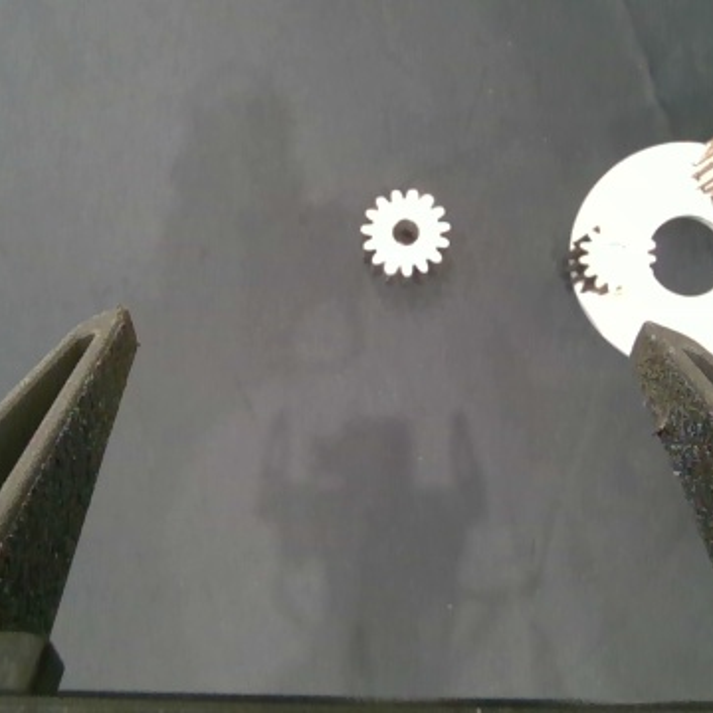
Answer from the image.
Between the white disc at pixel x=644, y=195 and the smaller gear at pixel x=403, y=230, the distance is 0.15 metres.
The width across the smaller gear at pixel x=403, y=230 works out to 0.05 metres.
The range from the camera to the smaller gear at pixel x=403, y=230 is 0.39 metres.
